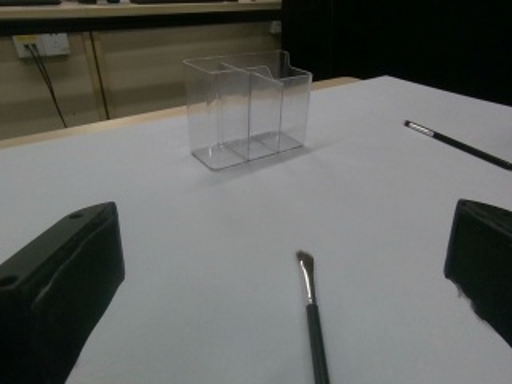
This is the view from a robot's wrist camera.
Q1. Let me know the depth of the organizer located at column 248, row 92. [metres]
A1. 0.34 m.

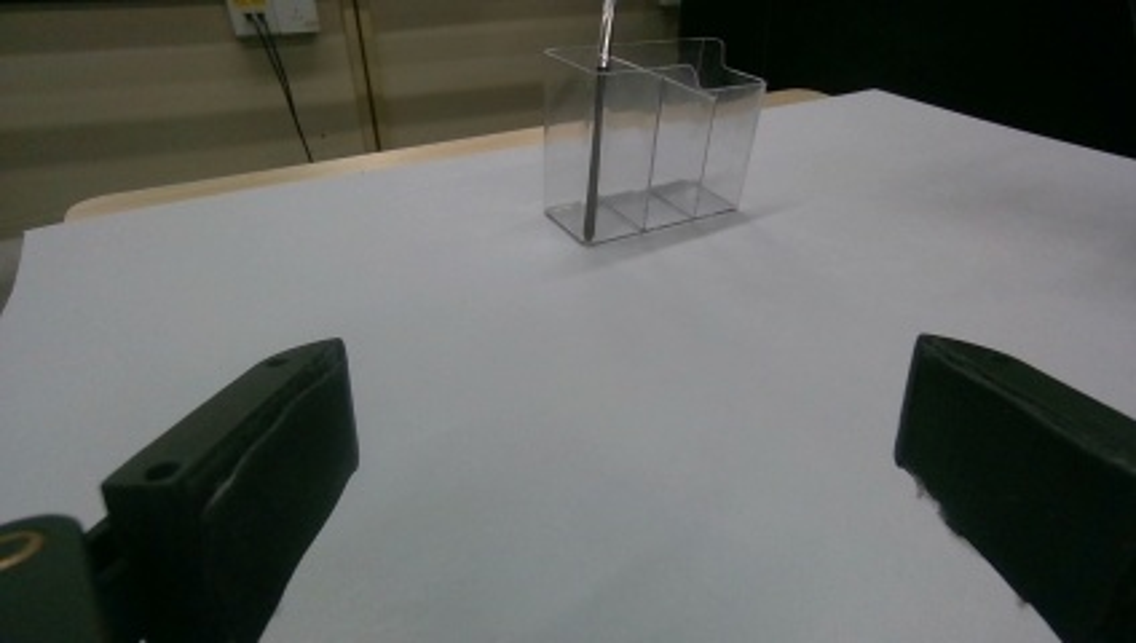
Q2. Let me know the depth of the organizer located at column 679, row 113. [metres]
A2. 0.33 m.

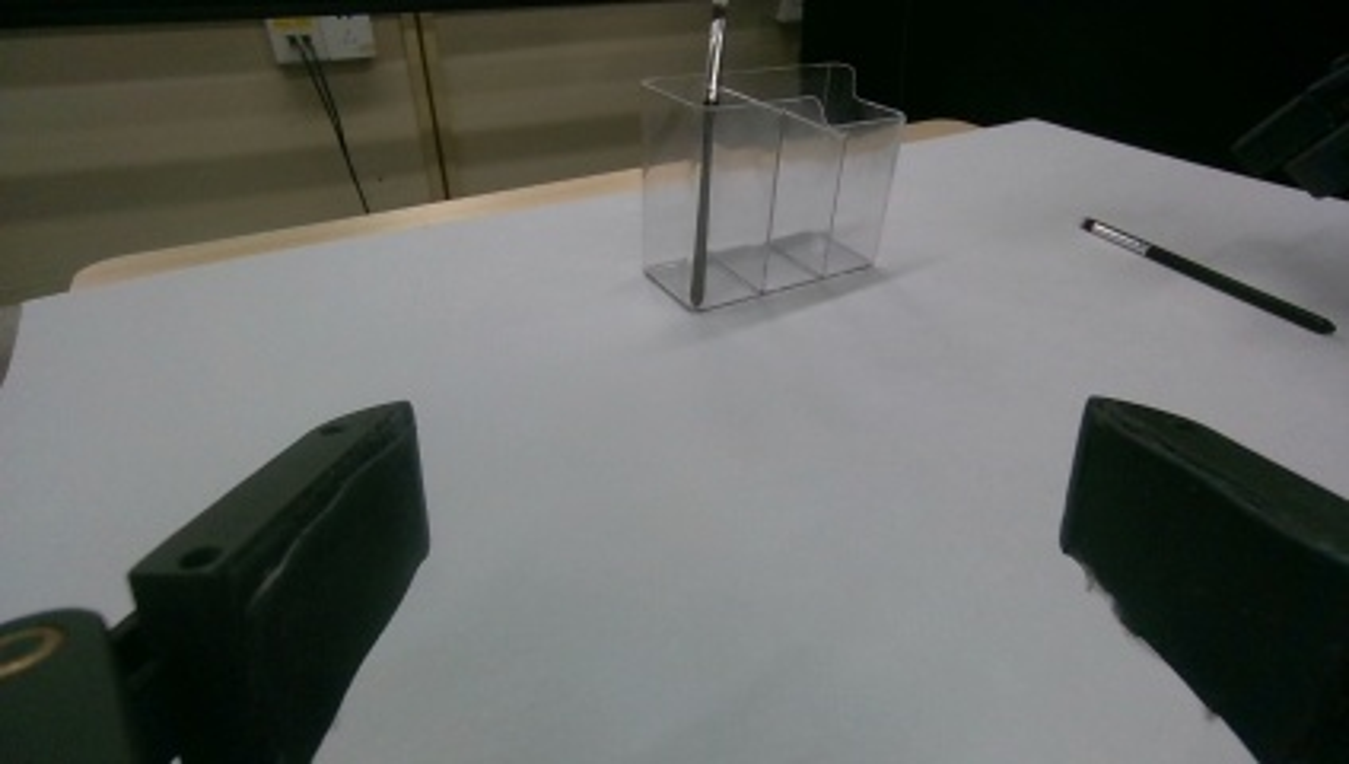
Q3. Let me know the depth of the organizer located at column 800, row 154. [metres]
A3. 0.33 m.

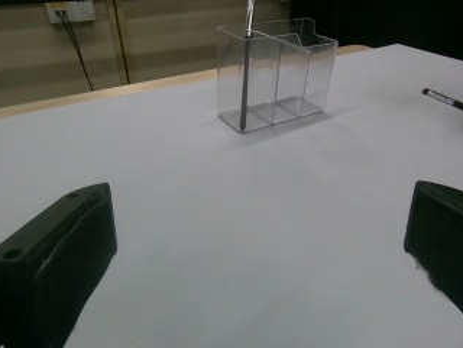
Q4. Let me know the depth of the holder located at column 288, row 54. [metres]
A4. 0.32 m.

